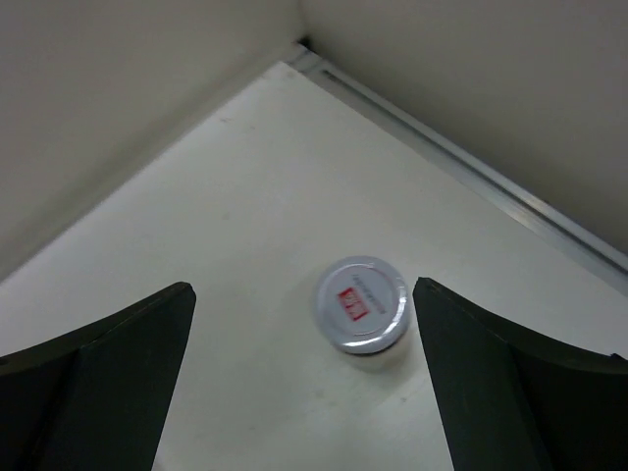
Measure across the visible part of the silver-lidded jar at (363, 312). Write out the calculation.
Real size ~ 6.0 cm
Endpoints: (363, 256), (363, 355)
Apparent size = 355 - 256 = 99 px
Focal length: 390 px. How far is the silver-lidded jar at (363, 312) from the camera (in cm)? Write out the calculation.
Depth = focal length * real size / apparent size = 390 * 6.0 / 99 = 23.6 cm
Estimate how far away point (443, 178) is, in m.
0.366
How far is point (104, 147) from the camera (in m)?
0.454
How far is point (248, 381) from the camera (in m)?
0.323
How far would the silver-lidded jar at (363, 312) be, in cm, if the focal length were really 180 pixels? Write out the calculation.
Depth = focal length * real size / apparent size = 180 * 6.0 / 99 = 10.9 cm
